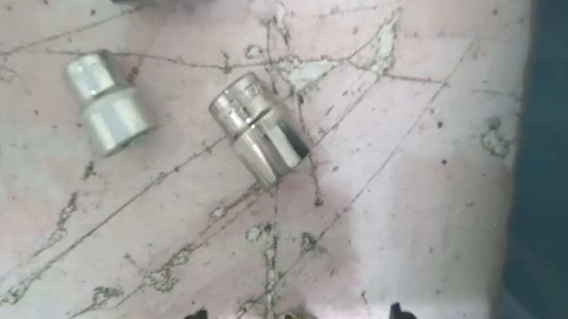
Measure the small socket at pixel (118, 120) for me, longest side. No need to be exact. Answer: 1 in.
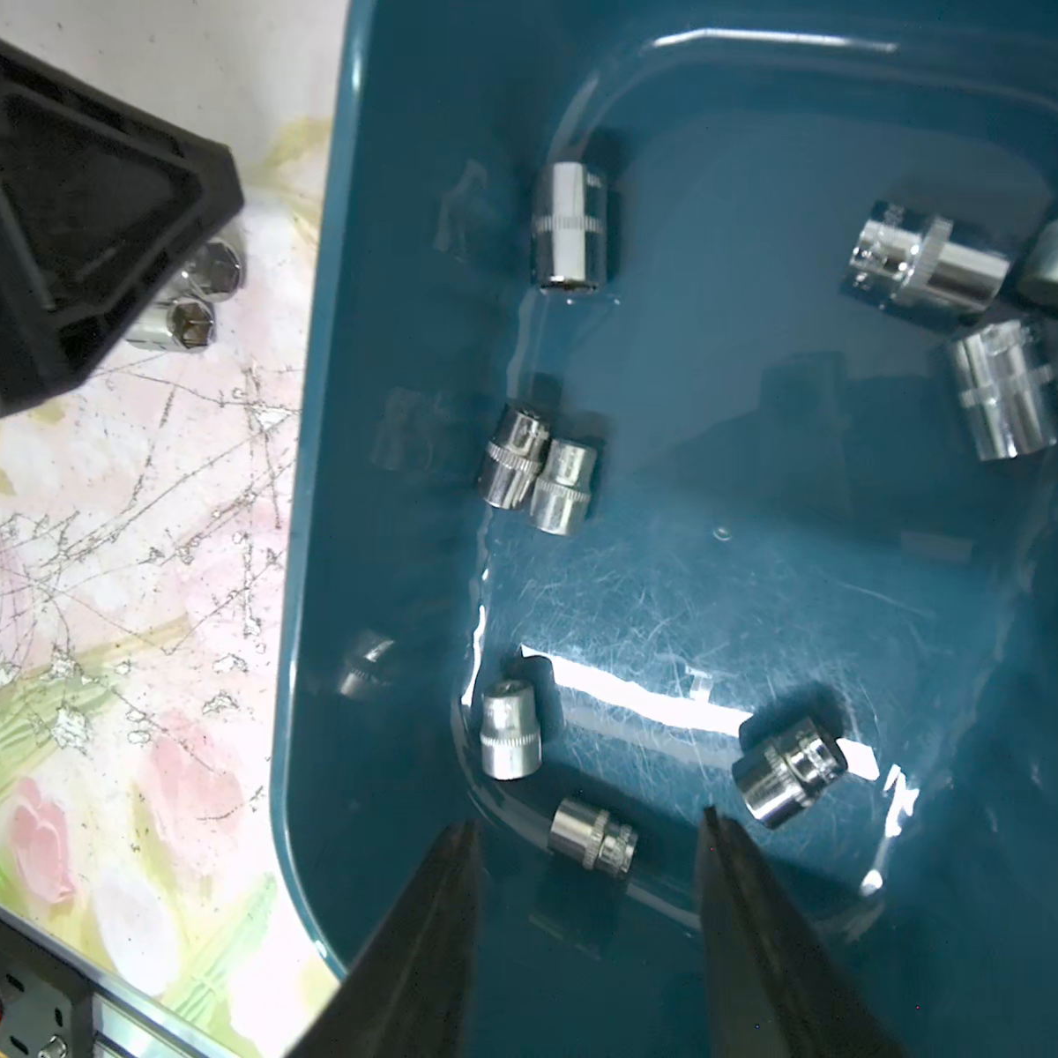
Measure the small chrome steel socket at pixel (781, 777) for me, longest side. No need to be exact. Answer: 1 in.
